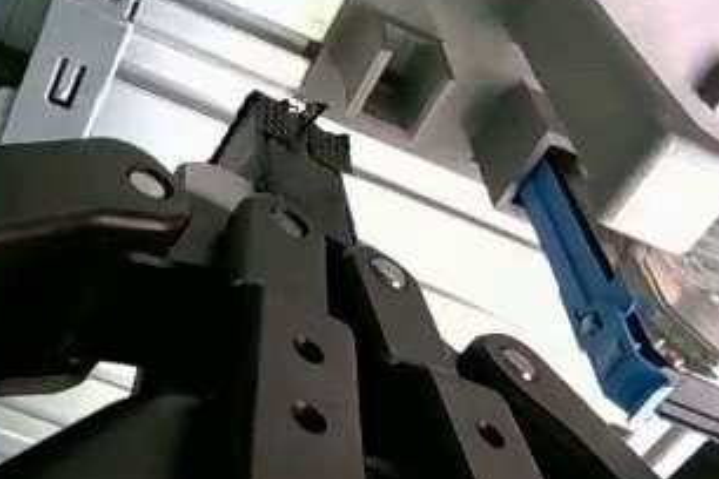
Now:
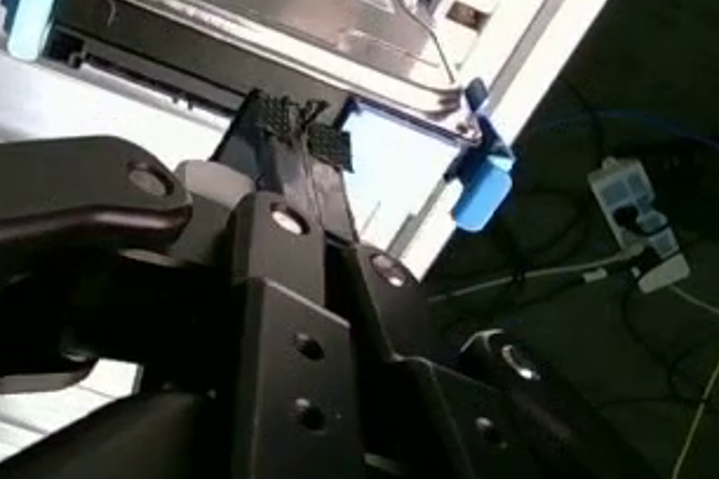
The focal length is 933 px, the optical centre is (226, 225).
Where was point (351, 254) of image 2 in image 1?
on the gripper
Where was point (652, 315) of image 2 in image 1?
out of view
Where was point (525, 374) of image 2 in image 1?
on the gripper
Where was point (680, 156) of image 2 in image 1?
out of view
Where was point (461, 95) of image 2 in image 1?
out of view
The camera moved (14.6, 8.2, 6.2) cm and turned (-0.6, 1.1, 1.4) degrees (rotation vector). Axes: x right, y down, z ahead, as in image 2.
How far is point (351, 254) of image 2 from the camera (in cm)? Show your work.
Same point in image 1: it moves with the camera, so can't triangulate
Depth by eye ≈ 12.9 cm
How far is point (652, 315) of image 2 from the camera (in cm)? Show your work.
Same point in image 1: out of view, so can't triangulate
Depth by eye ≈ 141.4 cm
